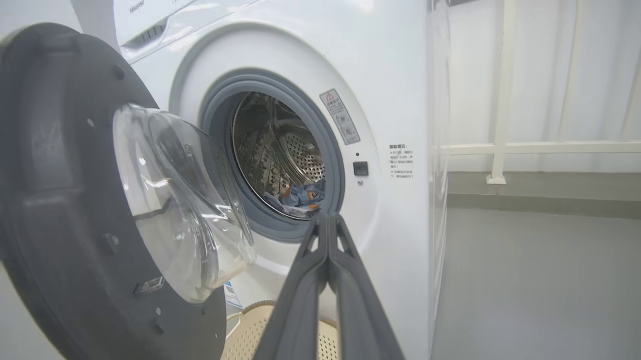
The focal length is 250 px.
How much is the distance from the clothes at <303, 192> to the spot at pixel <496, 205>?
Options: 88.3 centimeters | 45.7 centimeters | 170.7 centimeters
88.3 centimeters
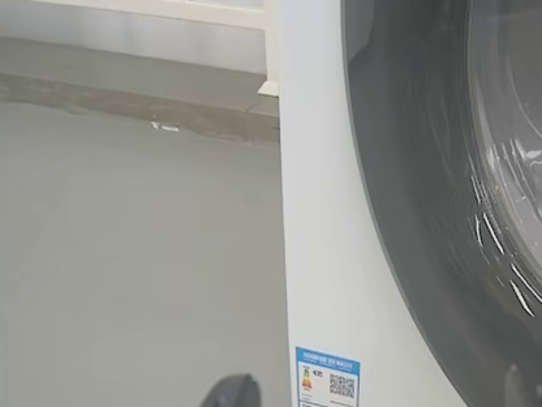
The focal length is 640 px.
How much is the distance from the blue label sticker at <326, 391> to the spot at pixel <52, 146>?
Options: 101.6 centimeters | 176.7 centimeters
101.6 centimeters
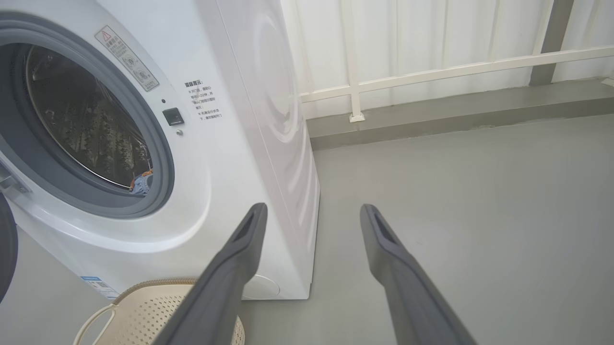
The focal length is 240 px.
How much is the distance from the spot at pixel <68, 208> to the white railing at <431, 72>?
Options: 140.7 centimeters | 89.9 centimeters
140.7 centimeters
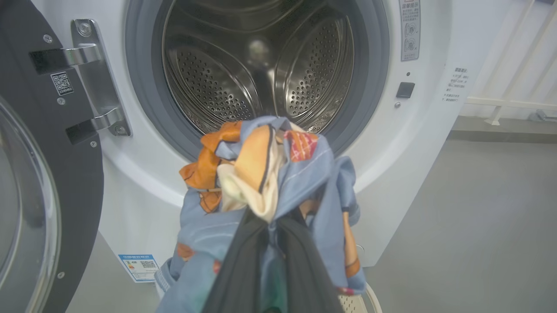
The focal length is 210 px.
How much is the distance from the washing machine door at <78, 165> to the blue label sticker at <139, 266>?
Options: 32.3 centimeters | 20.1 centimeters | 52.0 centimeters | 12.4 centimeters
32.3 centimeters
